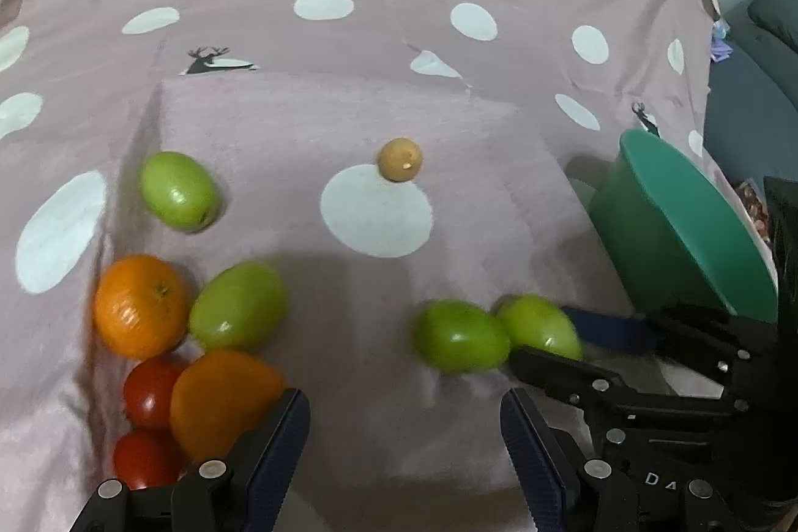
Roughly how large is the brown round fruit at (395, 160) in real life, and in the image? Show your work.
Actual size ≈ 2.7 cm
Endpoints: (378, 160), (422, 160)
Size in the image = 422 − 378 = 44 px
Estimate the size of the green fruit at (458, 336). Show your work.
Actual size ≈ 4.4 cm
Endpoints: (413, 336), (508, 336)
Size in the image = 508 − 413 = 95 px
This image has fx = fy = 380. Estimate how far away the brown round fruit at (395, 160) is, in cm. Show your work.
Distance from the camera = focal length × actual size / size in the image = 380 × 2.7 / 44 = 23.3 cm
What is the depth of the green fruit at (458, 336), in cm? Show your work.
Distance from the camera = focal length × actual size / size in the image = 380 × 4.4 / 95 = 17.6 cm
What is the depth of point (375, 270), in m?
0.198
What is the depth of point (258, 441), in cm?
8.5
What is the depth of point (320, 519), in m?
0.131
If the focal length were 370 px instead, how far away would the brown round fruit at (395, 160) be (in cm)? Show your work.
Distance from the camera = focal length × actual size / size in the image = 370 × 2.7 / 44 = 22.7 cm
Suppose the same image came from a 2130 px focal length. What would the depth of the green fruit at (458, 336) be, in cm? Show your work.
Distance from the camera = focal length × actual size / size in the image = 2130 × 4.4 / 95 = 98.7 cm
